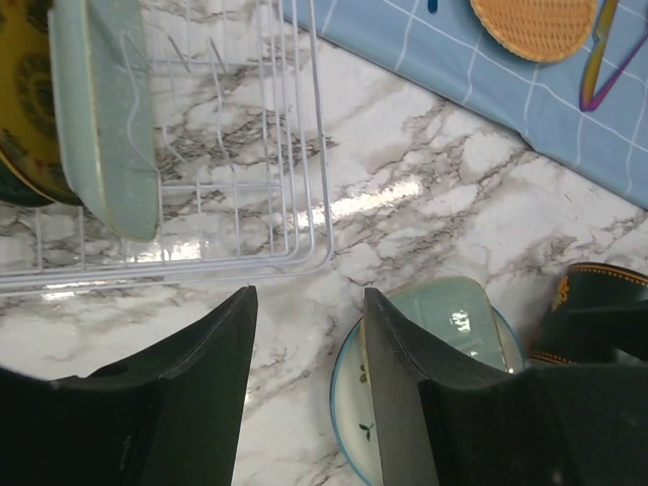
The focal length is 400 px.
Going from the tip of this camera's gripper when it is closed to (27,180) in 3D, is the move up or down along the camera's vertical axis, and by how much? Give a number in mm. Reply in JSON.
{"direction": "up", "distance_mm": 58}

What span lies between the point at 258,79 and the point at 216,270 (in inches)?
7.32

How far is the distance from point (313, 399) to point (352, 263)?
0.439 ft

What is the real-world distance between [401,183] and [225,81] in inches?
7.80

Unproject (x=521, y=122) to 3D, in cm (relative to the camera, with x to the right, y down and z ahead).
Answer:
(21.8, -14.1, 44.0)

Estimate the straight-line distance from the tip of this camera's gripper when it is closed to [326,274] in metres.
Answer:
0.234

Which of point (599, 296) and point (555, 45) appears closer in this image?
point (599, 296)

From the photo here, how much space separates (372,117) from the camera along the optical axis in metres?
0.405

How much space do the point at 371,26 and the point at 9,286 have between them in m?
0.402

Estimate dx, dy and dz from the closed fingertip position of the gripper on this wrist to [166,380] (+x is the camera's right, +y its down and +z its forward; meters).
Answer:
(-0.021, 0.004, -0.082)

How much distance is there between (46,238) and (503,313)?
446 millimetres

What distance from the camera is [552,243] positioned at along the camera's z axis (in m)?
0.455

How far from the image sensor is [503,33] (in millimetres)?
430

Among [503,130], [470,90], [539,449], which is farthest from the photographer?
[503,130]

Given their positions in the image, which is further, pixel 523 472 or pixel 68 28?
pixel 68 28

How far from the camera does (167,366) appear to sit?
0.254 feet

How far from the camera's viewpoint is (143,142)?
304mm

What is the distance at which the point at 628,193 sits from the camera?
1.578ft

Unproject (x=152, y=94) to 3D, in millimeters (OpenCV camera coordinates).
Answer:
(-155, -137, 351)

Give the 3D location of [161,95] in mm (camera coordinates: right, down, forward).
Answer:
(-148, -137, 353)

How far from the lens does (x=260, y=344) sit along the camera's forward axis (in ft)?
1.190

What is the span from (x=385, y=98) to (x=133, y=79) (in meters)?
0.240

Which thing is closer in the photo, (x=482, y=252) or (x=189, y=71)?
(x=189, y=71)

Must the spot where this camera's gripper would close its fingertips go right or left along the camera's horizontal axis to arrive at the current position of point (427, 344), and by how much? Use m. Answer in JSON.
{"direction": "right", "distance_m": 0.029}

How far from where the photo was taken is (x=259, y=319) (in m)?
0.364

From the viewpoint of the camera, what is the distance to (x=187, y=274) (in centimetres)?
35.1

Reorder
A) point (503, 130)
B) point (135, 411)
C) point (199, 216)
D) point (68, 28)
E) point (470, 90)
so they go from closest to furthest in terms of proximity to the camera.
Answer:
1. point (135, 411)
2. point (68, 28)
3. point (199, 216)
4. point (470, 90)
5. point (503, 130)
